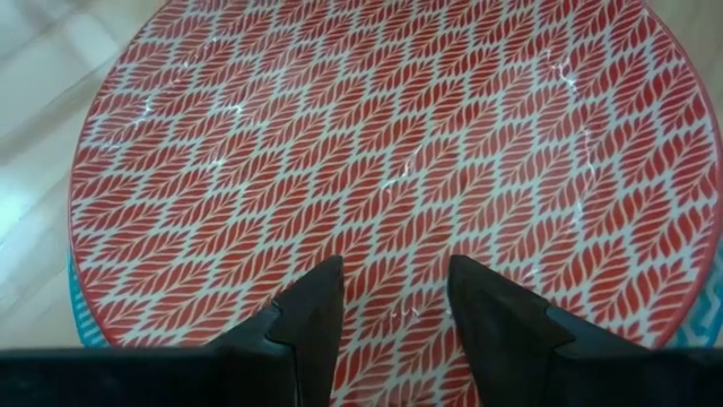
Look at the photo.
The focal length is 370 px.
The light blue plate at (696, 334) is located eighty-eight millimetres from the end effector's fingertips.
